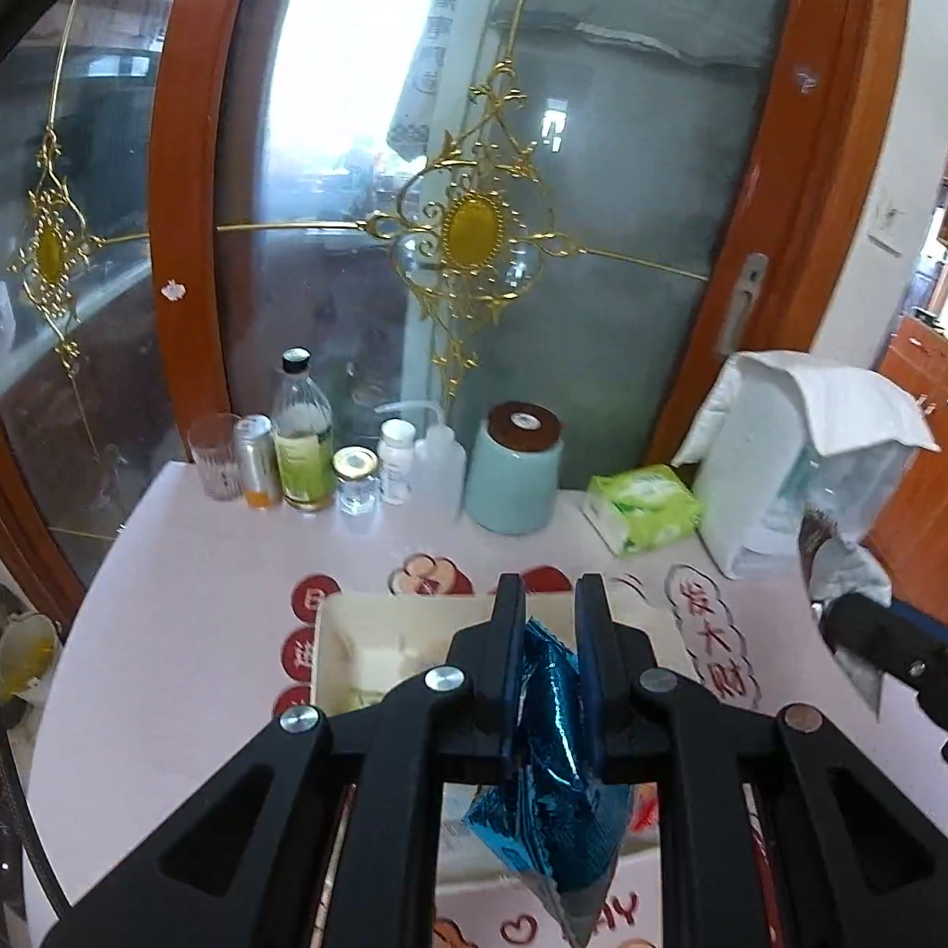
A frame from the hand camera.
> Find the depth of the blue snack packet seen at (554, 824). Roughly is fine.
Roughly 0.08 meters
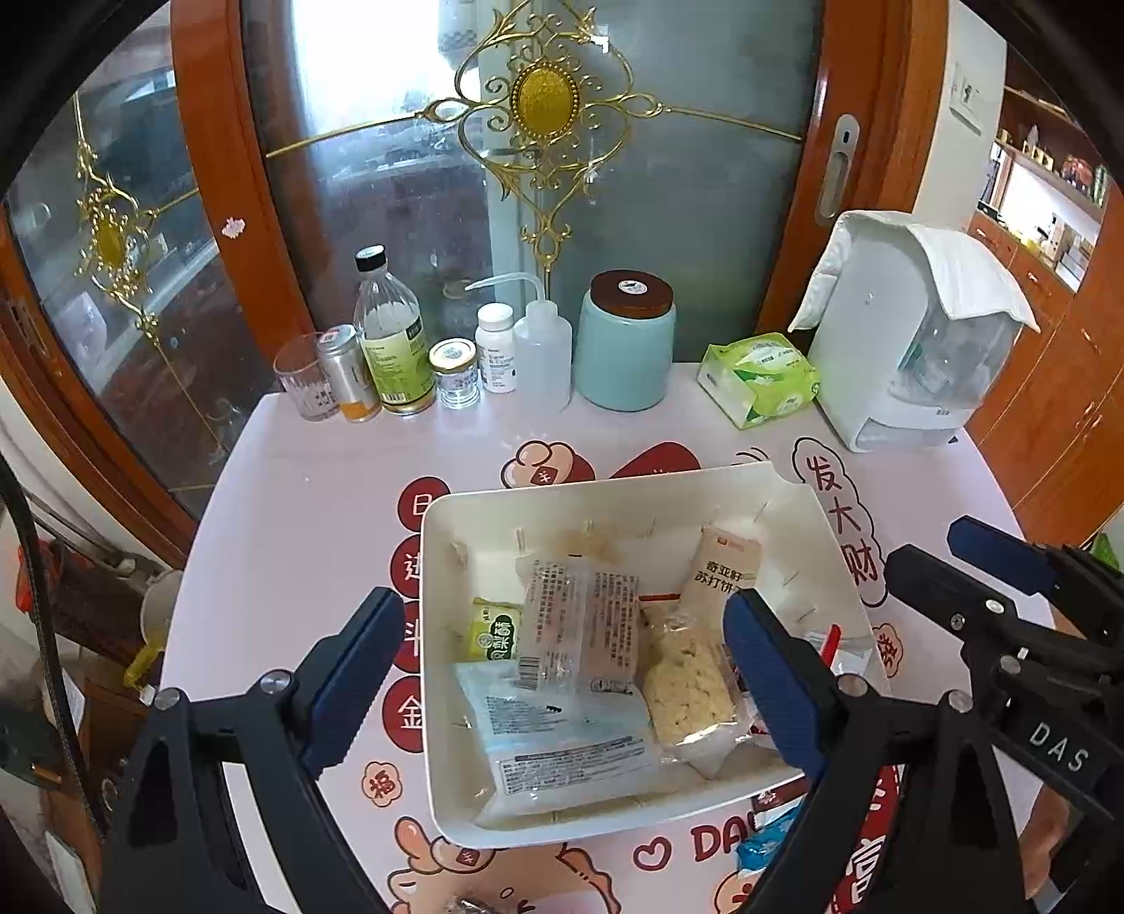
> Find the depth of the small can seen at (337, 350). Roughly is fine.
Roughly 0.41 meters
